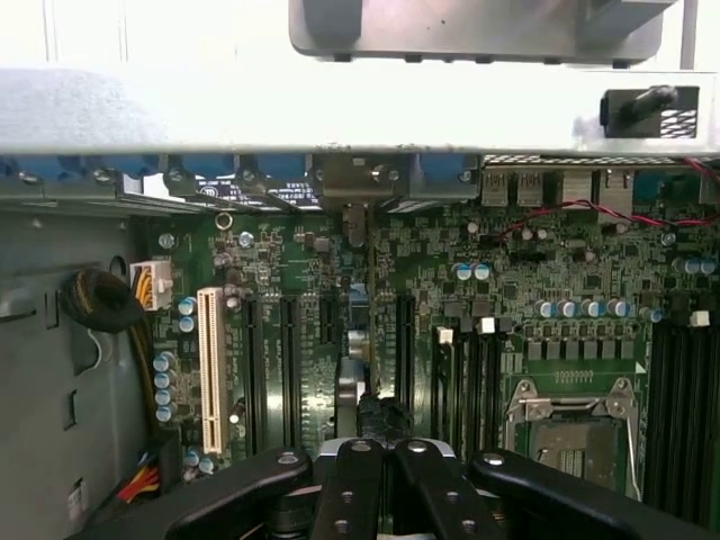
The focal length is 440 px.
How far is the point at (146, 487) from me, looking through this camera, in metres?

Roughly 0.211 m from the viewpoint.

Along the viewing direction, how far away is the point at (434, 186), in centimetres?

Somewhere near 12.6 cm.

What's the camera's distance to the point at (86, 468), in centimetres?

That's 19.0 cm.

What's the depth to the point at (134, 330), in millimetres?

Around 225 mm.

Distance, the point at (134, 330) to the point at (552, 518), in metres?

Roughly 0.207 m in a straight line.

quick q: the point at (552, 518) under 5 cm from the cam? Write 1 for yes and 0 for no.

0

